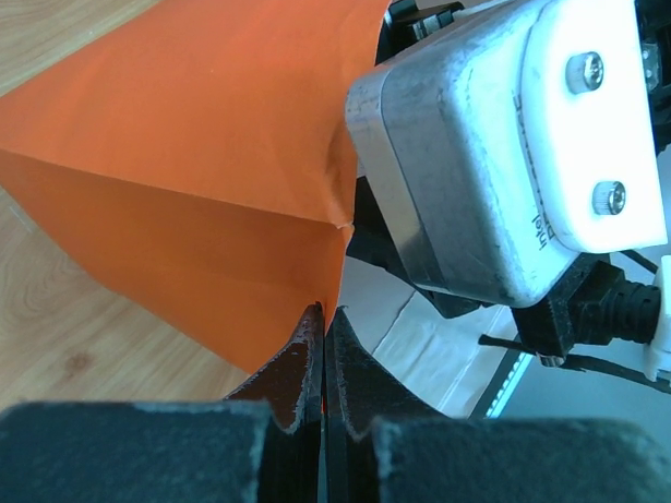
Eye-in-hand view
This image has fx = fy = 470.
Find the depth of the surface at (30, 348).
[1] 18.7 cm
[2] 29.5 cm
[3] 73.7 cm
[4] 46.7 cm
2
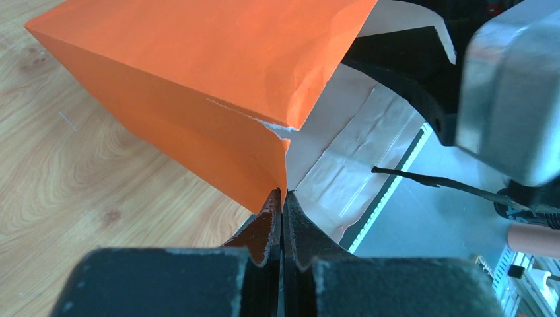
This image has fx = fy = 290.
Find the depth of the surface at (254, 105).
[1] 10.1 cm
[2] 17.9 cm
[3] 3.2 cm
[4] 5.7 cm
1
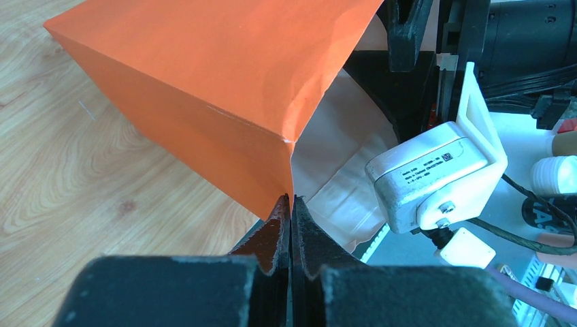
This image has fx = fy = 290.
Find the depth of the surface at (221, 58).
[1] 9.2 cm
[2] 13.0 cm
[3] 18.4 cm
2
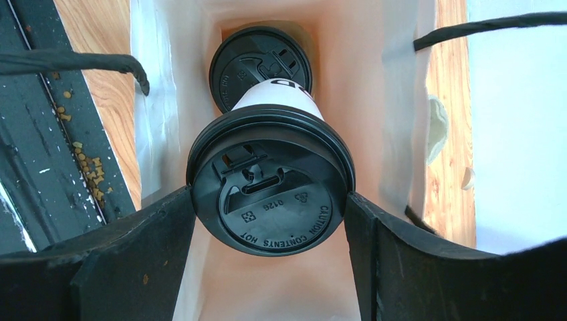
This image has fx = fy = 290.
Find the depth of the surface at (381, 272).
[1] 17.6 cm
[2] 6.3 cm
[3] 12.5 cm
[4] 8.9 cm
4
